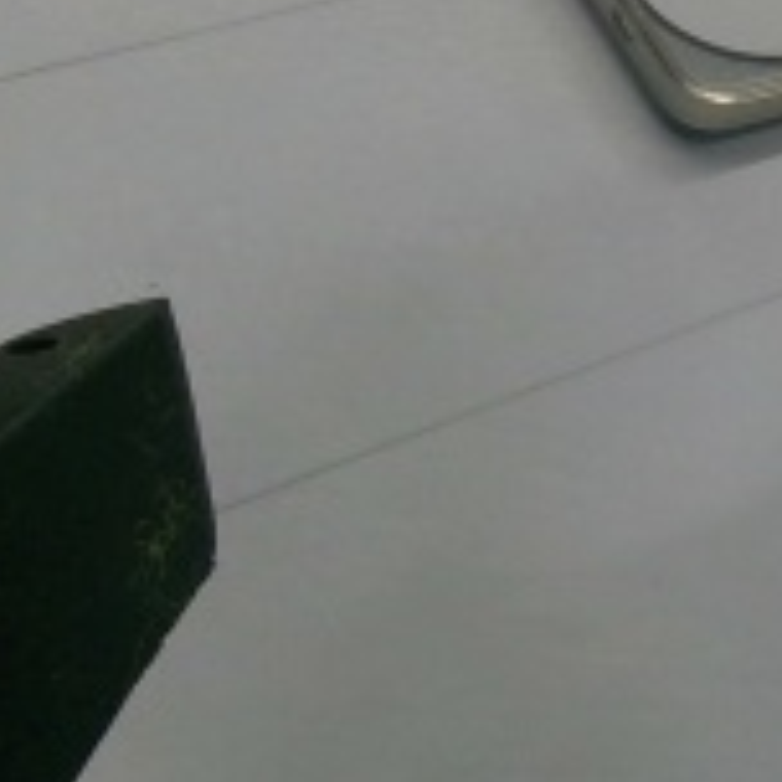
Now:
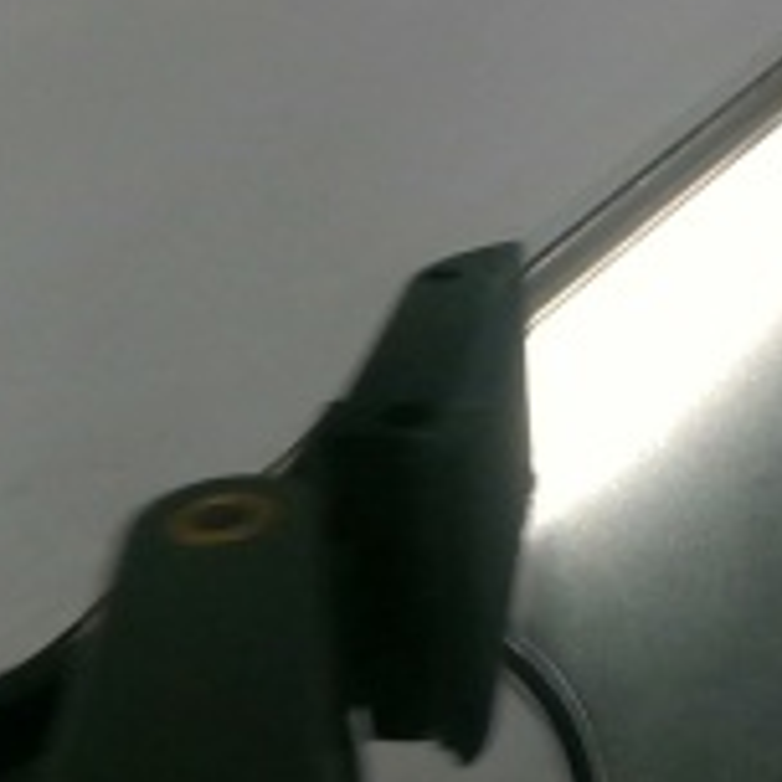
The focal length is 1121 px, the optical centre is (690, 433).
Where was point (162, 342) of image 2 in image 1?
out of view
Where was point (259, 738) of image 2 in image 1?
on the gripper
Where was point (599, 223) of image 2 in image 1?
out of view
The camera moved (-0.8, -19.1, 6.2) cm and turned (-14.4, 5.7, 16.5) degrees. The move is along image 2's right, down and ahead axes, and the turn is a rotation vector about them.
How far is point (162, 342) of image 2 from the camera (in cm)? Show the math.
In image 1: out of view, so can't triangulate
Depth by eye ≈ 15.0 cm
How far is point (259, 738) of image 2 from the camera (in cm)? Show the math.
In image 1: it moves with the camera, so can't triangulate
Depth by eye ≈ 6.0 cm
